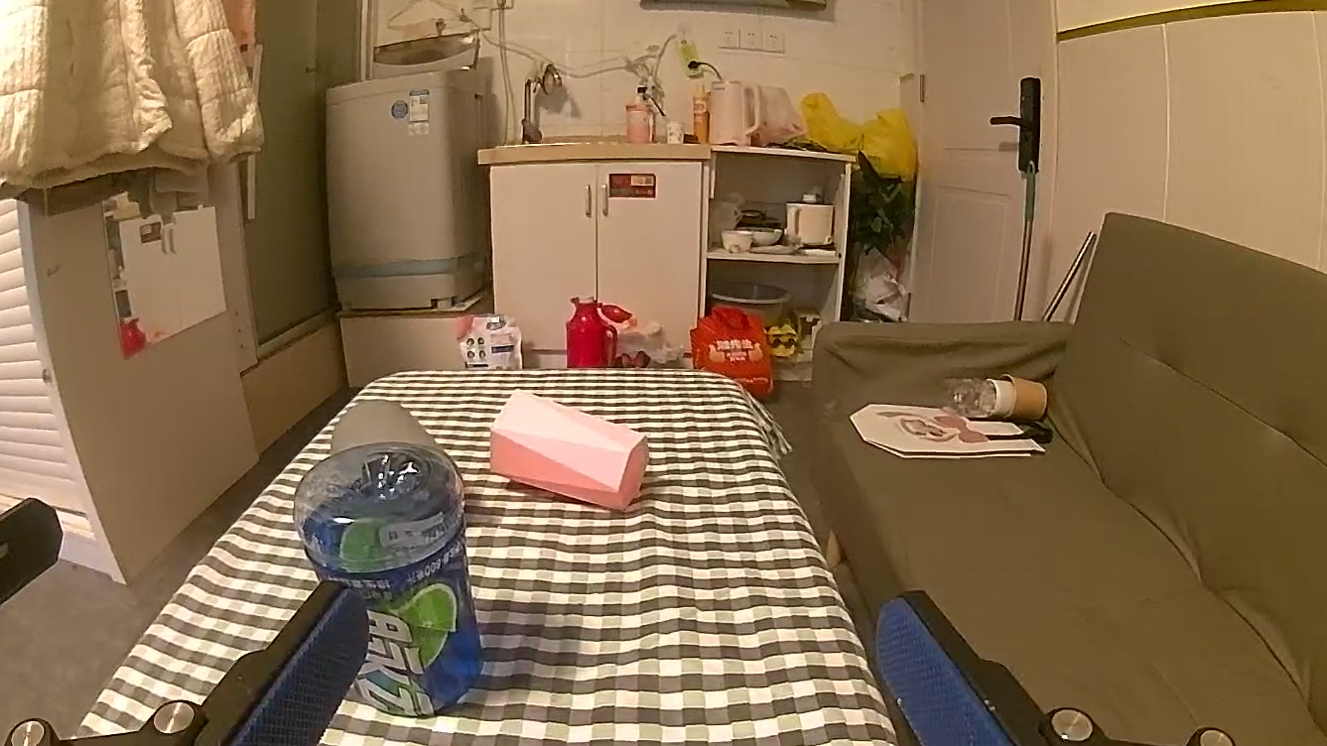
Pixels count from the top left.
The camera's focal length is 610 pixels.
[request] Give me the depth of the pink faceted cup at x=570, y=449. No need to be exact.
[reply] Looks like 40cm.
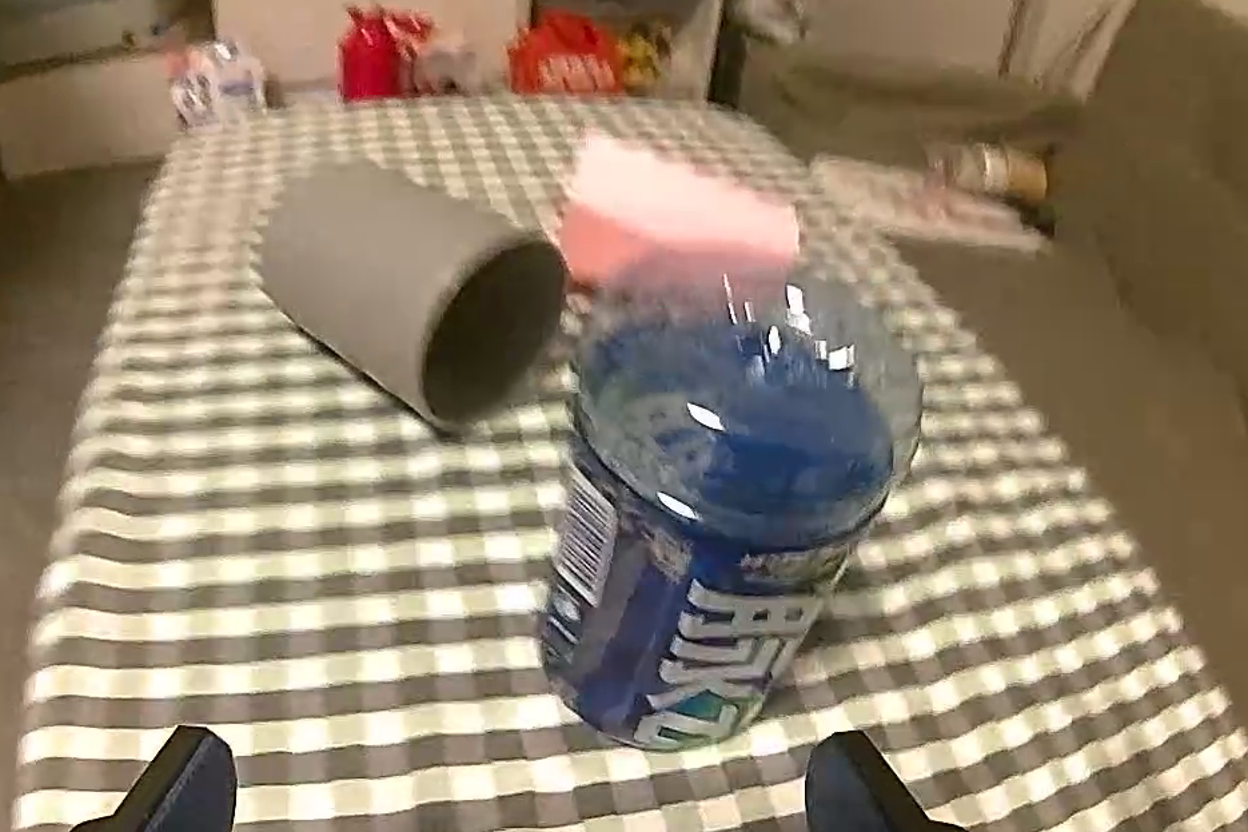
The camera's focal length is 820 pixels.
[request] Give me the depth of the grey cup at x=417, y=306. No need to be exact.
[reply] Looks like 24cm.
